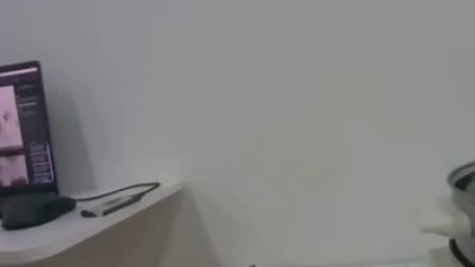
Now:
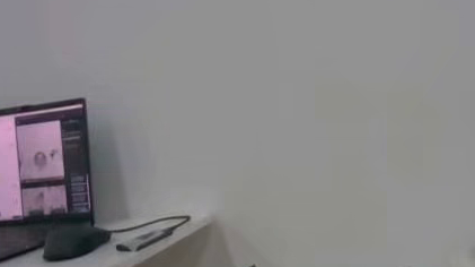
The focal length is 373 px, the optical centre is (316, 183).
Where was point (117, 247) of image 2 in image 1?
[82, 213]
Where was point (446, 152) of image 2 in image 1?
[417, 111]
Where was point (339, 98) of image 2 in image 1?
[309, 58]
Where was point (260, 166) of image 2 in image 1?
[230, 130]
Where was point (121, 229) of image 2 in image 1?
[87, 197]
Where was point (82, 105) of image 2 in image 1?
[37, 69]
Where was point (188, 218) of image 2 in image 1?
[158, 185]
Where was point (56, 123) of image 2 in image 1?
[10, 89]
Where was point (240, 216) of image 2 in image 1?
[212, 182]
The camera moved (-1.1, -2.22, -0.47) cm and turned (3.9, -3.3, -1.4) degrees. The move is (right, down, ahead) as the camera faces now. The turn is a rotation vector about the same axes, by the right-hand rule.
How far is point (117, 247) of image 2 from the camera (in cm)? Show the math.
Match in image 1: (82, 213)
Lens distortion: small
Without the rotation = (82, 213) rotated by (-3.9, 3.3, 1.4) degrees = (108, 232)
Shift in y = 232 - 247 = -15 px
Pixels from centre = 232 - 183 = 49 px
Depth = (focal length * move down - pixels from centre * move ahead) / shift = (373 * (-2.22) - 49 * (-0.47)) / (-15) = (-828.06 - (-23.03)) / (-15) = -805.03 / (-15) = 53.7 cm
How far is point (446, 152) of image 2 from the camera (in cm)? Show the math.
Match in image 1: (417, 111)
Lens distortion: small
Without the rotation = (417, 111) rotated by (-3.9, 3.3, 1.4) degrees = (441, 139)
Shift in y = 139 - 152 = -13 px
Pixels from centre = 139 - 183 = -44 px
Depth = (focal length * move down - pixels from centre * move ahead) / shift = (373 * (-2.22) - (-44) * (-0.47)) / (-13) = (-828.06 - 20.68) / (-13) = -848.74 / (-13) = 65.3 cm
